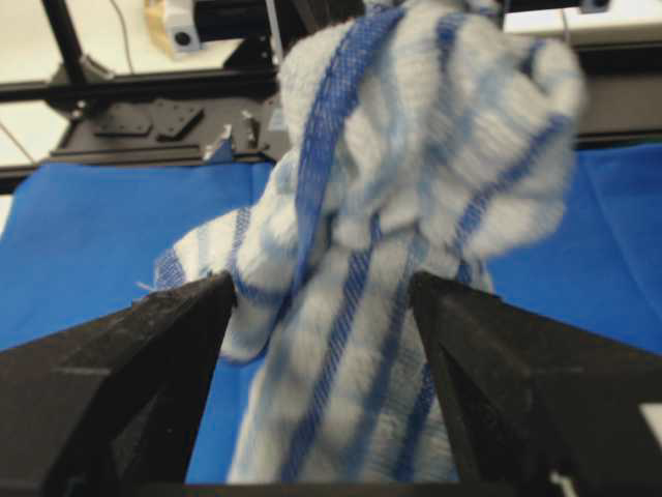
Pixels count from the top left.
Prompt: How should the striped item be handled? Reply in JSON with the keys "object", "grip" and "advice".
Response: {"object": "striped cloth", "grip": "pinch a fold between the fingers", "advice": "Lift it slowly and keep the loose ends from snagging on the frame."}

Prompt: Which one is closer up, the spot at column 589, row 232 or the spot at column 309, row 163?
Response: spot at column 309, row 163

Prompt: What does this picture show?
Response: A dark two-fingered gripper is at a crumpled, striped white and blue cloth, with a plain blue cloth surface and black metal framing behind it.

Prompt: I want the one farther from the camera, the spot at column 398, row 34 or the spot at column 279, row 210.
Response: spot at column 279, row 210

Prompt: Give me the direct distance from the spot at column 589, row 232 to the towel at column 403, row 206. Give it in centimeters. Number only.
Response: 41.9

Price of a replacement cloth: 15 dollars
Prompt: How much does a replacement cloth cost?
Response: A replacement cloth costs 15 dollars.

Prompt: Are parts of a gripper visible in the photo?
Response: Yes, two dark fingers.

